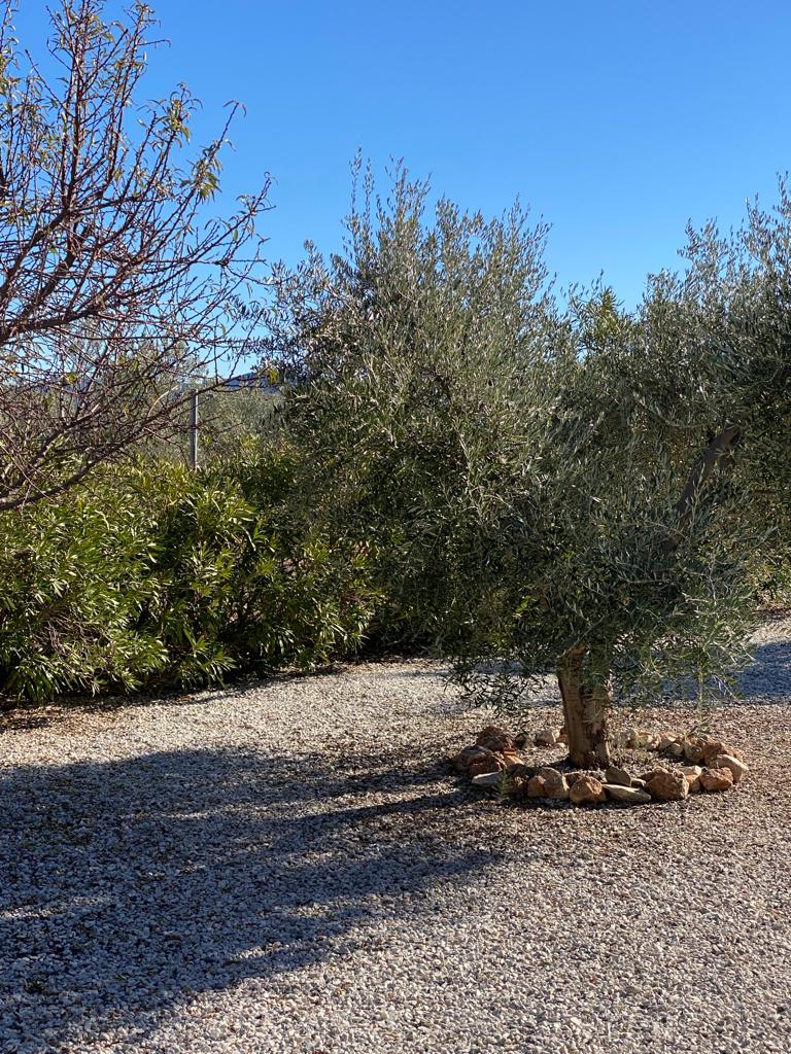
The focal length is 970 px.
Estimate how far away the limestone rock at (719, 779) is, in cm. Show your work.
Edges: (699, 780), (734, 780)
Actual size ~ 22.2 cm
Size in pixels = 734 - 699 = 35 px
Depth = focal length * actual size / size in pixels = 970 * 22.2 / 35 = 615.3 cm
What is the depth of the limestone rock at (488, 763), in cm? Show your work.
Edges: (467, 771), (505, 763)
Actual size ~ 26.0 cm
Size in pixels = sqrt((505 - 467)**2 + (771 - 763)**2) = 39 px
Depth = focal length * actual size / size in pixels = 970 * 26.0 / 39 = 646.7 cm
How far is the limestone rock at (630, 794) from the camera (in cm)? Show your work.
Edges: (605, 792), (651, 798)
Actual size ~ 28.8 cm
Size in pixels = sqrt((651 - 605)**2 + (798 - 792)**2) = 46 px
Depth = focal length * actual size / size in pixels = 970 * 28.8 / 46 = 607.3 cm
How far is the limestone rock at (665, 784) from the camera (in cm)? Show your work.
Edges: (644, 784), (689, 784)
Actual size ~ 27.8 cm
Size in pixels = 689 - 644 = 45 px
Depth = focal length * actual size / size in pixels = 970 * 27.8 / 45 = 599.2 cm
